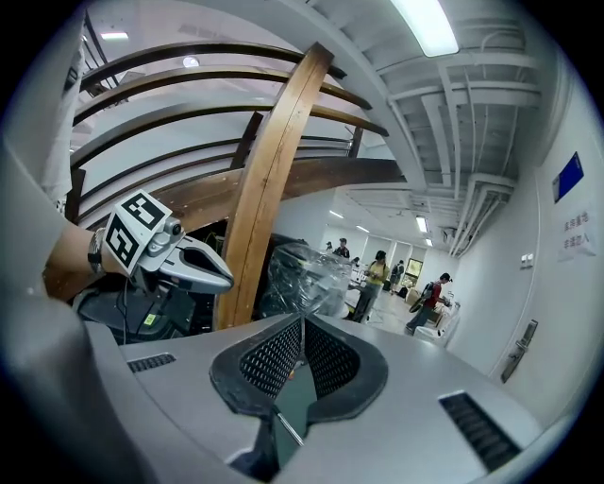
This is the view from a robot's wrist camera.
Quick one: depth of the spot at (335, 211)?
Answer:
Its depth is about 4.000 m.
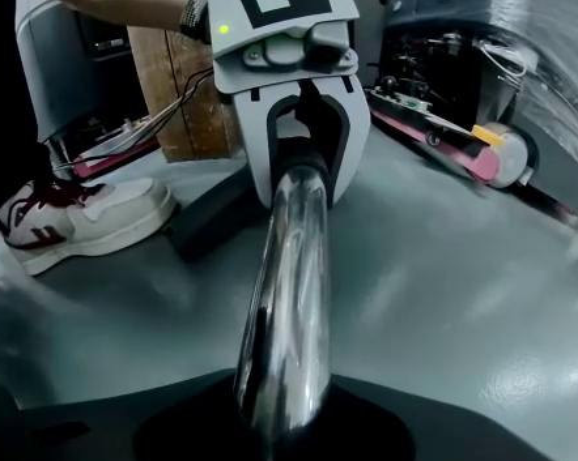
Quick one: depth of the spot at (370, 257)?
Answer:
Its depth is about 0.182 m.
